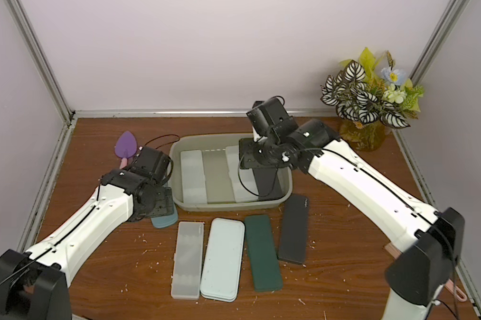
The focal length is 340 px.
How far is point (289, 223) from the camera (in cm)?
95.6
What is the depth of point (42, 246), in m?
0.47
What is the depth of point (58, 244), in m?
0.47
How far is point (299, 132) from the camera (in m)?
0.57
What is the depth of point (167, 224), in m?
0.96
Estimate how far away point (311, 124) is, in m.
0.58
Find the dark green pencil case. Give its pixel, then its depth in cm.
(261, 242), 90.2 cm
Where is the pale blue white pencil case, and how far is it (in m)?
(225, 248), 0.888 m
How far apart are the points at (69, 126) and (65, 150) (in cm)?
12.1
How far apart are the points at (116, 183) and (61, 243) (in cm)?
14.8
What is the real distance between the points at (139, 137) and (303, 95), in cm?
59.8
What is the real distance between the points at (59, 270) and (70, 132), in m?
0.86
